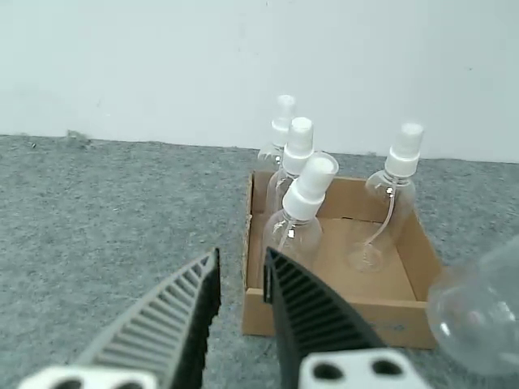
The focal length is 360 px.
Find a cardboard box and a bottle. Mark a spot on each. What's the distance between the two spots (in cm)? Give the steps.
Cardboard box: at (371, 289), depth ~ 31.6 cm
Bottle: at (390, 186), depth ~ 29.0 cm
Difference across the image ~ 8.8 cm
Depth difference = 31.6 - 29.0 = 2.6 cm
Straight-line distance = sqrt(difference across the image**2 + depth difference**2) = sqrt(8.8**2 + 2.6**2) = 9.2 cm
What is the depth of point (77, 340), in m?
0.26
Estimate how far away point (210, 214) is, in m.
0.38
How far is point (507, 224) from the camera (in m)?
0.40
